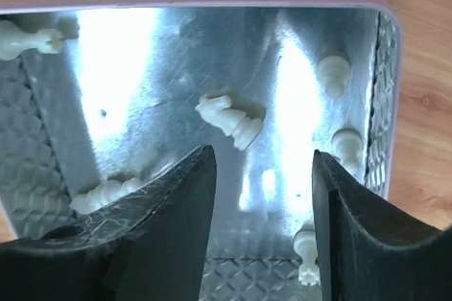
Does the small cream chess pawn at (9, 41) lie on the left-hand or right-hand side of the gripper?
Answer:
Left.
Along the approach vector, what's the offset from the TCP to the small cream chess pawn at (9, 41)? (Unit: millimetres)
Answer:
53 mm.
